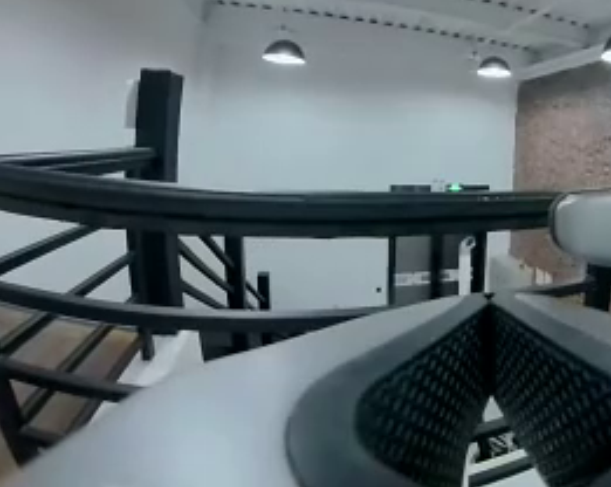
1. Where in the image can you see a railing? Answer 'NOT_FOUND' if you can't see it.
(200, 204)
